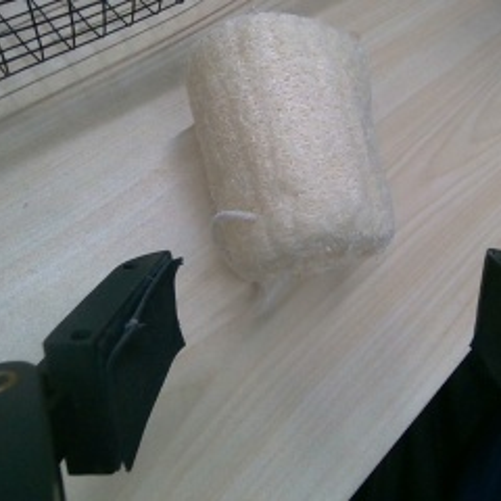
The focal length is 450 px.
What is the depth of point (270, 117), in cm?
13.5
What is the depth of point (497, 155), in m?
0.243
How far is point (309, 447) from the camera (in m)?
0.174
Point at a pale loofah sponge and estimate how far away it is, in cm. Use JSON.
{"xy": [278, 76], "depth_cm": 13.5}
